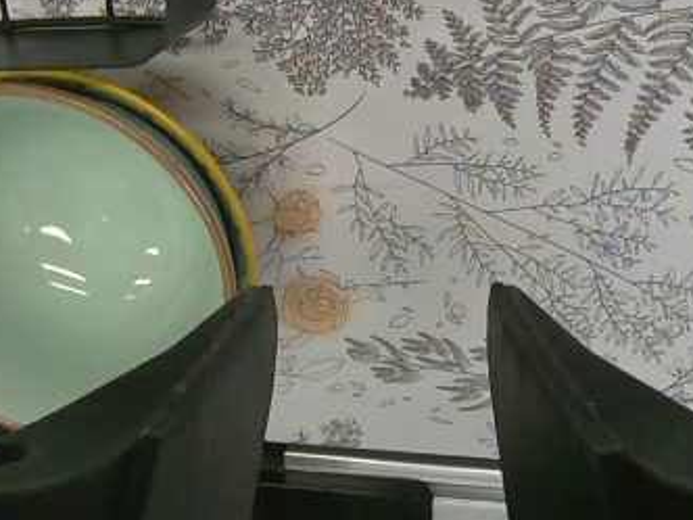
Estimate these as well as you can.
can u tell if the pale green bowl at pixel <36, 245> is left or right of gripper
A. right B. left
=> B
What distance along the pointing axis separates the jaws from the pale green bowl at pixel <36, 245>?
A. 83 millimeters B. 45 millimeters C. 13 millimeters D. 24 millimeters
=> A
